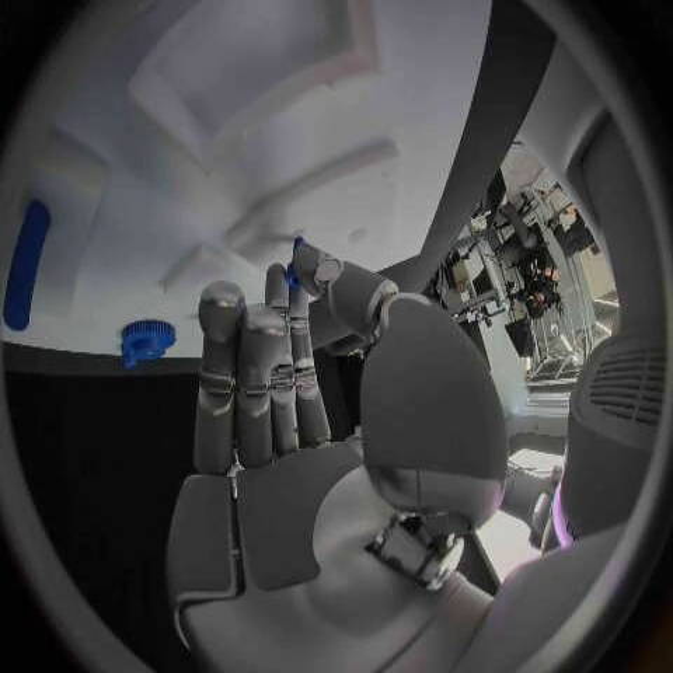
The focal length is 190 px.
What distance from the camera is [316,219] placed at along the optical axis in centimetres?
11.4

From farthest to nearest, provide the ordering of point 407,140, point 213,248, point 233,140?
point 213,248
point 407,140
point 233,140

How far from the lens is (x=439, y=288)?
50.94 inches

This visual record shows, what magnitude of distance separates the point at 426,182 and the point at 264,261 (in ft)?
0.438

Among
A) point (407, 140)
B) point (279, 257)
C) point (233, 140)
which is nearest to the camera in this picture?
point (233, 140)

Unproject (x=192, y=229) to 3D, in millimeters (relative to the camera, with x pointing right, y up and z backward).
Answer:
(-80, 49, -85)

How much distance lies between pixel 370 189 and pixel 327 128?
4.8 cm

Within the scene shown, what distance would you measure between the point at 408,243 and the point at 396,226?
4.7 centimetres

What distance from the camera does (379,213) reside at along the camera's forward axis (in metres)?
0.131

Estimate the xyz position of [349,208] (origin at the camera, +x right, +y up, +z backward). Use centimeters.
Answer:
(1.3, 6.8, -11.5)

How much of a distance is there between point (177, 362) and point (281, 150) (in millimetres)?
346

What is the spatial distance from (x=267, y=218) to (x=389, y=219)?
0.099 m

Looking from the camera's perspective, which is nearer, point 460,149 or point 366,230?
point 460,149

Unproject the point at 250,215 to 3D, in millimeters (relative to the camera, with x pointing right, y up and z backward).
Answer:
(-47, 56, -96)

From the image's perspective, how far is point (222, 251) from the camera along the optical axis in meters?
0.112

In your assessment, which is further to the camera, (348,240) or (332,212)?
(348,240)

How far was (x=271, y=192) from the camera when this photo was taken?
0.292ft

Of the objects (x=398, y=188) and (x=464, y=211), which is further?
(x=464, y=211)

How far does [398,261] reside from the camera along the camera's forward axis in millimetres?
230

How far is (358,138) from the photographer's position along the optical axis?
0.074 metres

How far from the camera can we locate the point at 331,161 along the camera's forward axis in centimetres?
8.3

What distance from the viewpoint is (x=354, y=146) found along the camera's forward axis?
7.8cm

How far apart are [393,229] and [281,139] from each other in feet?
0.404
